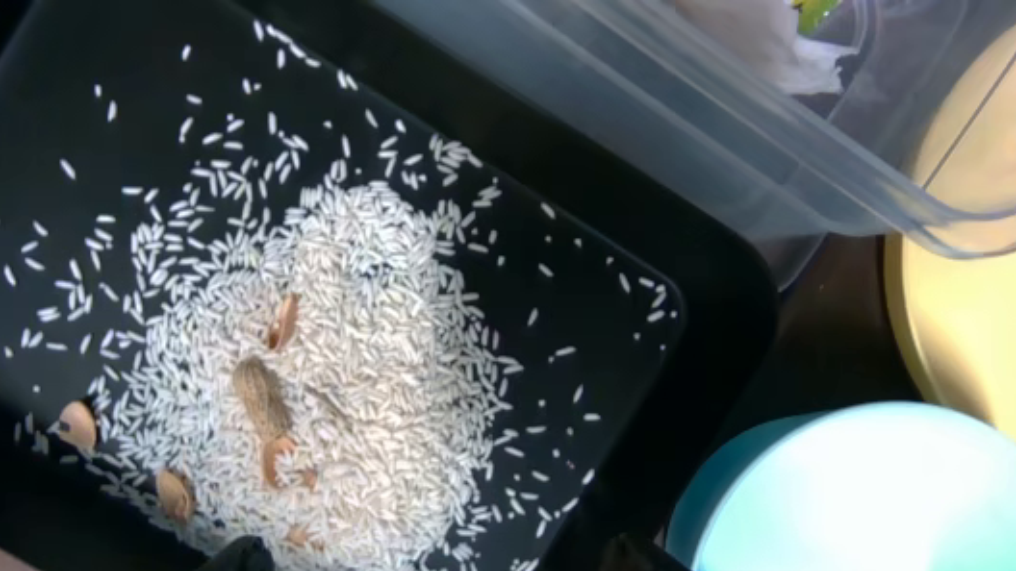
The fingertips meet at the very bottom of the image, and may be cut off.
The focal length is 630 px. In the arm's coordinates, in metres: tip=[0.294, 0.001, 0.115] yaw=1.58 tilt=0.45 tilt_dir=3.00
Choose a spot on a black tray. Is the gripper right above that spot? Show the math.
Black tray: pixel (20, 500)
Spot straight below the gripper: (405, 442)
Gap right in the picture ≈ -0.120 m
Gap up in the picture ≈ -0.017 m
Picture right, in the arm's axes = (cos(yaw), sin(yaw)) = (cos(1.58), sin(1.58)) = (-0.009, 1.000)
Picture up, in the arm's axes = (-sin(yaw), cos(yaw)) = (-1.000, -0.009)
Move = gap right * picture right + gap up * picture up = -0.120 * (-0.009, 1.000) + (-0.017) * (-1.000, -0.009) = (0.018, -0.120) m
Goal = tip + move = (0.294, 0.001) + (0.018, -0.120) = (0.312, -0.119) m
Length of the move = sqrt(0.018^2 + (-0.120)^2) = 0.121 m
Lined up (within 0.02 m)? 0.121 >= 0.02, so no
